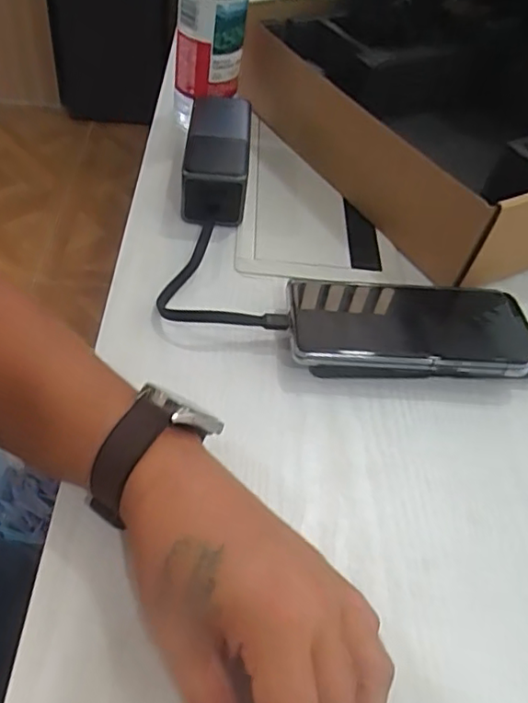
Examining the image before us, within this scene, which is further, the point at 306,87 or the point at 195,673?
the point at 306,87

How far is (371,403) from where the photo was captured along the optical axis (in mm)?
401

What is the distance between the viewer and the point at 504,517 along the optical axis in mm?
365

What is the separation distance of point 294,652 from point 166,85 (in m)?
0.503

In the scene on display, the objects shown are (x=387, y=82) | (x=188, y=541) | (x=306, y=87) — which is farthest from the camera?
(x=387, y=82)

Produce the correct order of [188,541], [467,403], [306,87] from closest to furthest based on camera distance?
[188,541] → [467,403] → [306,87]

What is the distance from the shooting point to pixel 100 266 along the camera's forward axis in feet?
4.683

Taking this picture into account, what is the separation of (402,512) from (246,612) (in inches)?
5.67

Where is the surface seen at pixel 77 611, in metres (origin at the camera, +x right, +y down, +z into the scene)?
(-0.095, 0.133, 0.292)

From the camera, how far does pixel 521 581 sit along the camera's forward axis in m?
0.339

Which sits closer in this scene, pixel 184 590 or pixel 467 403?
pixel 184 590

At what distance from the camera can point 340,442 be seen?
373 millimetres

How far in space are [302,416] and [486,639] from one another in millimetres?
152

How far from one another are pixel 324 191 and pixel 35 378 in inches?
12.94

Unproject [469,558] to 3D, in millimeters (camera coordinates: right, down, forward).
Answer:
(113, 116, 344)

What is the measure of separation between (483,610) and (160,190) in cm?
39.0

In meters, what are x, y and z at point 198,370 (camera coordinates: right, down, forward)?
(-0.045, 0.013, 0.400)

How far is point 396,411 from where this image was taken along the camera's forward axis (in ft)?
1.320

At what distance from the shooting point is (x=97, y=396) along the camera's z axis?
11.64 inches

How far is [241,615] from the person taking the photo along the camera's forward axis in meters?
0.240

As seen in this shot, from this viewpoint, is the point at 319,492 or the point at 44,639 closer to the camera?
the point at 44,639

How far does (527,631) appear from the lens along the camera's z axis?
0.323 m

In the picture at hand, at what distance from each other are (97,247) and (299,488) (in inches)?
49.97
